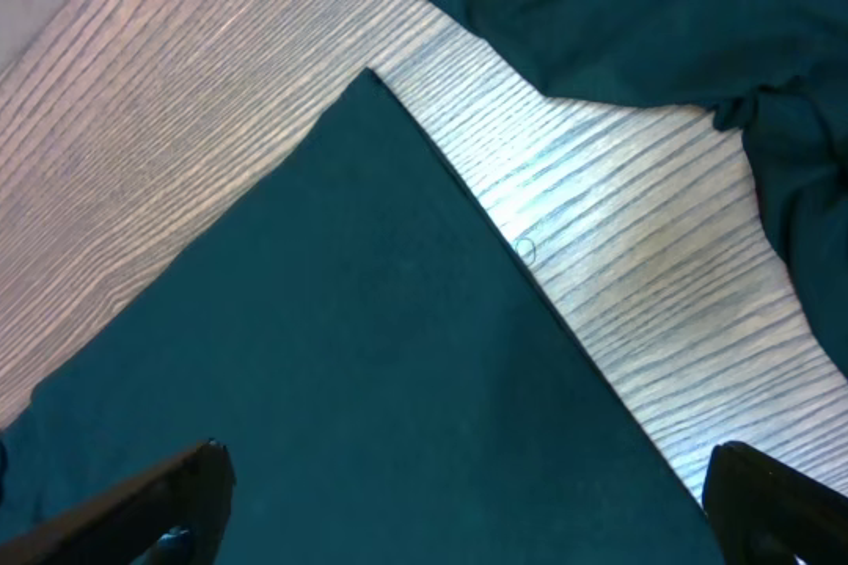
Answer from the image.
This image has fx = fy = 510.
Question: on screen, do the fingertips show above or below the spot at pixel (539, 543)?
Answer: above

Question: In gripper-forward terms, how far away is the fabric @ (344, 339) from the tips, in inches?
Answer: 7.6 inches

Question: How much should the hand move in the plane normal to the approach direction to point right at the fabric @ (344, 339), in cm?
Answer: 7.6 centimetres left, 8.9 centimetres down

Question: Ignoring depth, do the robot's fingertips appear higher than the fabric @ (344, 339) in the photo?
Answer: no

